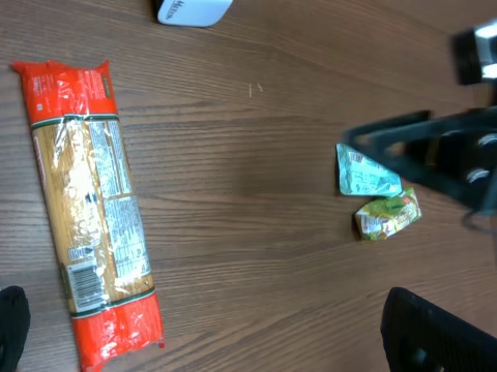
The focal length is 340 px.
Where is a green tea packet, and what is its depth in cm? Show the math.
Position in the image: (386, 215)
Opposite edges: (383, 199), (395, 232)
Size in pixels = √((395 - 383)² + (232 - 199)²) = 35 px
Real size ≈ 5.6 cm
Distance from the camera = focal length · real size / size in pixels = 340 · 5.6 / 35 = 54.4 cm
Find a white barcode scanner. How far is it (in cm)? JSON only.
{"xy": [195, 14], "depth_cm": 40.5}
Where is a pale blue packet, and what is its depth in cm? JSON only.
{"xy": [368, 180], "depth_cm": 53.8}
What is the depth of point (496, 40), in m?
0.224
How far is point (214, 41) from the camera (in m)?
0.446
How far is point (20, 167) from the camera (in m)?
0.318
